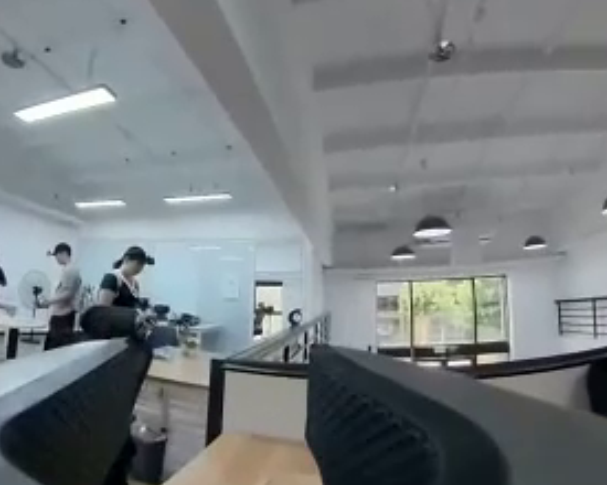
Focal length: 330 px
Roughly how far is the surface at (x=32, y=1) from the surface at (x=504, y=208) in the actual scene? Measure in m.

8.99 metres.

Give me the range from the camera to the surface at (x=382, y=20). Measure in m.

2.84 metres.

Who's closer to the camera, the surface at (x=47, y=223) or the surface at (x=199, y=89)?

The surface at (x=199, y=89).

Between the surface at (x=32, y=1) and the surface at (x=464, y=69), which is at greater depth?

The surface at (x=464, y=69).

